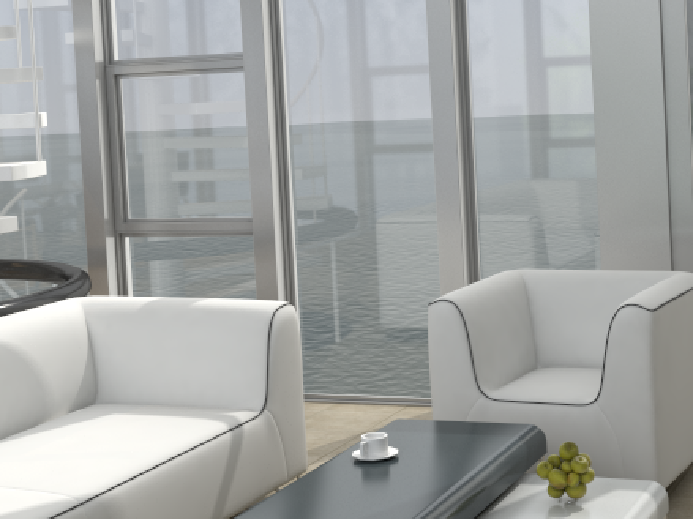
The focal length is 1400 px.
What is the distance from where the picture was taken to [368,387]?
21.3 ft

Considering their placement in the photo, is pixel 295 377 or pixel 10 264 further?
pixel 10 264

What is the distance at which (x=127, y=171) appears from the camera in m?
6.88

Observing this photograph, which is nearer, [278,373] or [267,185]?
[278,373]

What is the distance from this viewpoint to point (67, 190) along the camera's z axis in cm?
705

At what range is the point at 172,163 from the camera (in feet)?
22.2

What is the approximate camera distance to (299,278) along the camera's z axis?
6.55 metres

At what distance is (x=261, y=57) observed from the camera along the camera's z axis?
20.9 feet

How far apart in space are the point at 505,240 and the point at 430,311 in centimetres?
132

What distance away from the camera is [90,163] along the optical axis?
6.83 meters

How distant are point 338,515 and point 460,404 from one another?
53.4 inches

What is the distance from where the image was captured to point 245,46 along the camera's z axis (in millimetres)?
6387

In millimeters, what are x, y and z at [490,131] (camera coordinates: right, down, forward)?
(625, -556, 6055)

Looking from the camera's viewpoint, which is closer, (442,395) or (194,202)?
(442,395)

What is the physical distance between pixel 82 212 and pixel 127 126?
19.6 inches

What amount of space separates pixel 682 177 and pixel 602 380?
4.58 ft

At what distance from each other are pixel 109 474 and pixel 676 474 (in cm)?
184

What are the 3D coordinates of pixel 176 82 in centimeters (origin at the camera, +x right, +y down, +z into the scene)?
(-81, -84, 670)

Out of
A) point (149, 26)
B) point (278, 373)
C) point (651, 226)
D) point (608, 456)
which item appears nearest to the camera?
point (608, 456)

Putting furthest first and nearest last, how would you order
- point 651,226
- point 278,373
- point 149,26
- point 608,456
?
point 149,26
point 651,226
point 278,373
point 608,456

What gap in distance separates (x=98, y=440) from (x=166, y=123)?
101 inches

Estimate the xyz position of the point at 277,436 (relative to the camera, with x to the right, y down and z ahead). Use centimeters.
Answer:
(-23, 60, 486)

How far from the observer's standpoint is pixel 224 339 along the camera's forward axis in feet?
16.1
